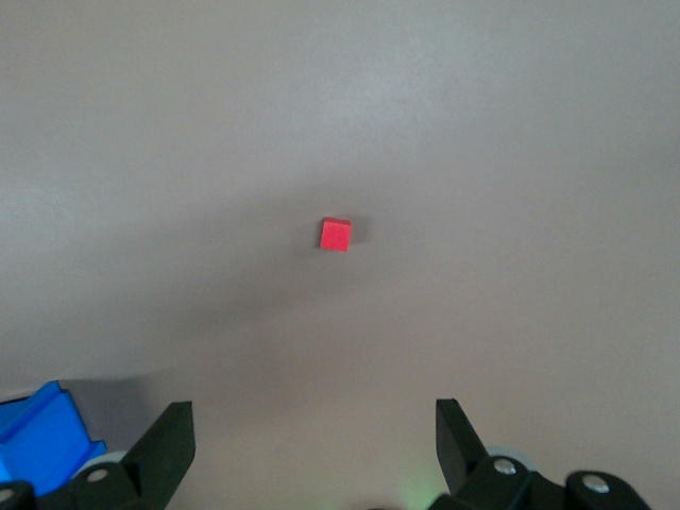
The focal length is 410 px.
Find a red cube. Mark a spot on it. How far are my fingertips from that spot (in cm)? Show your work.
Where the fingertips would meet: pixel (315, 406), depth ≈ 16.4 cm
Red cube: pixel (336, 234), depth ≈ 53.7 cm
Forward = object depth - fingertip depth = 53.7 - 16.4 = 37.3 cm
Right of the fingertips ≈ 0.2 cm
Down from the fingertips ≈ -8.9 cm
Distance = sqrt(forward^2 + right^2 + down^2) = sqrt(37.3^2 + 0.2^2 + (-8.9)^2) = 38.3 cm
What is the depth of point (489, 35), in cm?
49.1
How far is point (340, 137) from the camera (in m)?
0.521
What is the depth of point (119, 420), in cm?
63.0
